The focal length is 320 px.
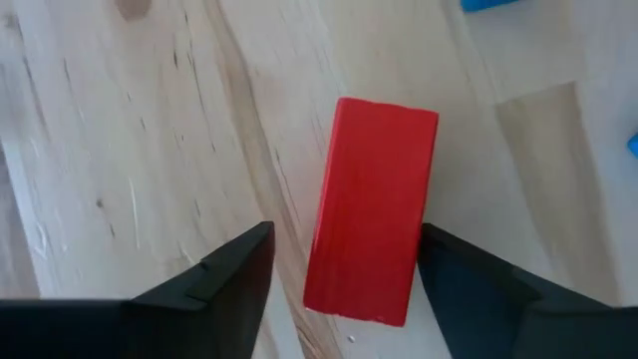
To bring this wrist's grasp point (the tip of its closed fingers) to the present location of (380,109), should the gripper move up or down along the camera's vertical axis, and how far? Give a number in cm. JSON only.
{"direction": "up", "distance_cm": 4.0}

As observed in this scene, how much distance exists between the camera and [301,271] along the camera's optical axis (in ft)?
0.385

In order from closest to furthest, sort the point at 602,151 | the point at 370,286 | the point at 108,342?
the point at 108,342 < the point at 370,286 < the point at 602,151

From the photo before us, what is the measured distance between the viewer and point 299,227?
11.8 cm

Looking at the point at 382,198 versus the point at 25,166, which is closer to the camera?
the point at 382,198

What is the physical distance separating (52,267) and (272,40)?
0.119 m

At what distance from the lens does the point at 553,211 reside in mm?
116

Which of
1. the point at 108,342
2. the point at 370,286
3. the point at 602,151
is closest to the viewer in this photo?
the point at 108,342

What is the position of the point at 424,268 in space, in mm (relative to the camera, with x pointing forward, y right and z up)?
(99, 32, -27)

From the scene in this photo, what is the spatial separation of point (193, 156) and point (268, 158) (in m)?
0.028

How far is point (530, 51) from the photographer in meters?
0.118

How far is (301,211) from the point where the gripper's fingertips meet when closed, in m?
0.021

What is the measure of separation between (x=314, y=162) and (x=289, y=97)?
0.026 m

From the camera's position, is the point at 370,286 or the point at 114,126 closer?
the point at 370,286

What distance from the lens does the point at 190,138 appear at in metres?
0.121

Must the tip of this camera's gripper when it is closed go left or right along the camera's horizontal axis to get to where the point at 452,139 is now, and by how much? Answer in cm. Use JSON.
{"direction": "right", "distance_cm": 3.8}

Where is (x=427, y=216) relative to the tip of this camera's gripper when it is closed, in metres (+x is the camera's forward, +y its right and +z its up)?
(0.007, 0.028, 0.007)

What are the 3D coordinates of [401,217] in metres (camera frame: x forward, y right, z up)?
(0.090, 0.022, -0.010)

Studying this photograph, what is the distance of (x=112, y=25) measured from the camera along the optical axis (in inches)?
4.90

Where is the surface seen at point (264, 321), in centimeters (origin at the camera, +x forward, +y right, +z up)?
(11.7, -2.1, -5.1)

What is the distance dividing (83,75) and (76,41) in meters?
0.014

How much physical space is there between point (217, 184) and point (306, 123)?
0.040 m

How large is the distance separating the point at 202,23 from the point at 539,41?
0.127 m

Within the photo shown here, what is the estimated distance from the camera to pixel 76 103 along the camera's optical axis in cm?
12.3

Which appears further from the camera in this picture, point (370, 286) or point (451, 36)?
point (451, 36)

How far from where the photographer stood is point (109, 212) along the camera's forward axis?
121 mm

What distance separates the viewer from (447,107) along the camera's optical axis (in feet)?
0.389
